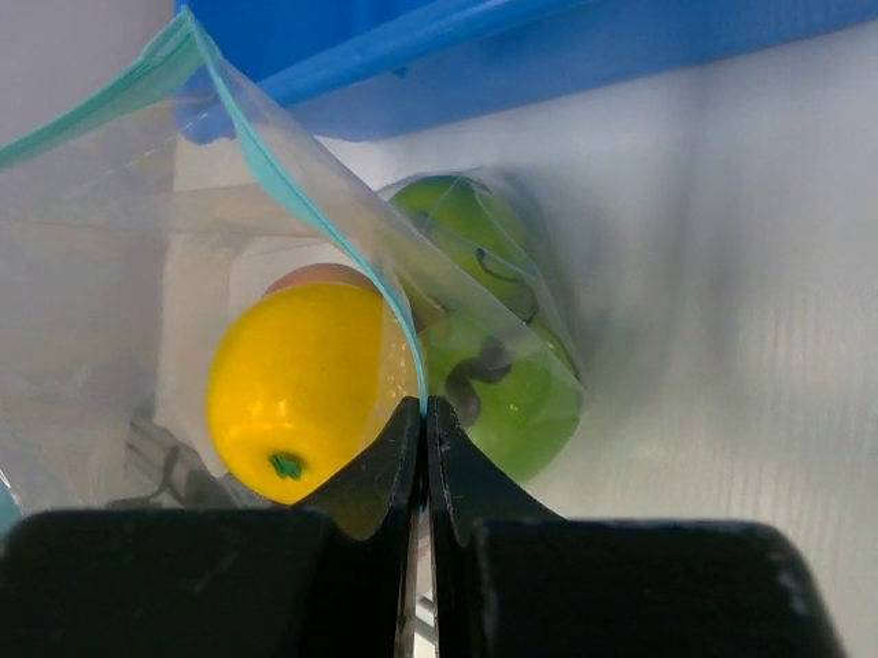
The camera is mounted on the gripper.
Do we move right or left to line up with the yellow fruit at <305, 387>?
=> Left
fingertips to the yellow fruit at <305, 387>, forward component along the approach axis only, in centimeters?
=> 0.8 centimeters
